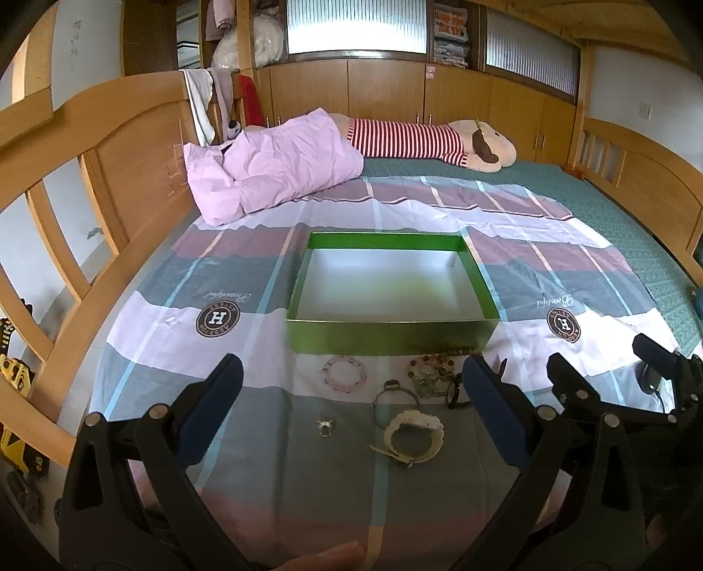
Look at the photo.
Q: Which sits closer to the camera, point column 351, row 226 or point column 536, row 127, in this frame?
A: Point column 351, row 226
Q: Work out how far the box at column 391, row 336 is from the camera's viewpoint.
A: 12.9 inches
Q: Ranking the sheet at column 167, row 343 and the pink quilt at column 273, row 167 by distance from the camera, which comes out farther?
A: The pink quilt
